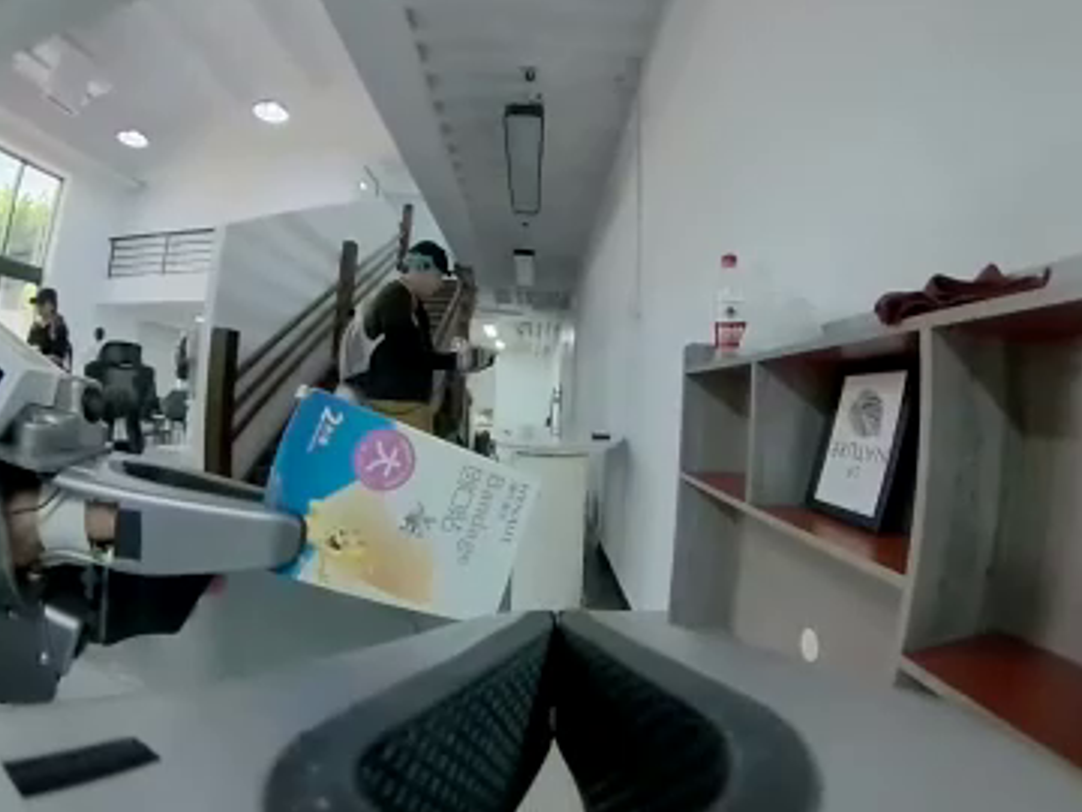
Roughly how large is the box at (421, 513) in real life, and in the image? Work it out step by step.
Actual span: about 12.3 cm
Endpoints: (273, 474), (520, 540)
Span in the image = sqrt((520 - 273)^2 + (540 - 474)^2) = 256 px
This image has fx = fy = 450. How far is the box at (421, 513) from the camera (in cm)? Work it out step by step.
Distance from the camera = focal length * actual span / span in the image = 450 * 12.3 / 256 = 21.6 cm
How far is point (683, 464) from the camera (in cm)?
92.9
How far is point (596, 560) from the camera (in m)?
2.577
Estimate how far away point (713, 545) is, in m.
0.922
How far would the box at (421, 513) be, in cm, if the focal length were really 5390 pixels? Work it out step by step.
Distance from the camera = focal length * actual span / span in the image = 5390 * 12.3 / 256 = 259.0 cm
